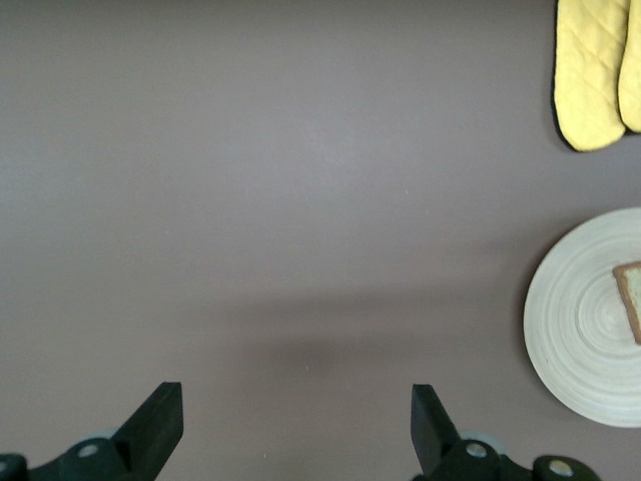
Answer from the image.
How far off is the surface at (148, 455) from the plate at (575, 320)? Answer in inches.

~22.7in

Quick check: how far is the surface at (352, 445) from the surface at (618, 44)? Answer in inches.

~25.8in

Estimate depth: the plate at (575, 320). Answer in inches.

~20.9in

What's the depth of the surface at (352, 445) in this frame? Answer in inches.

~22.4in

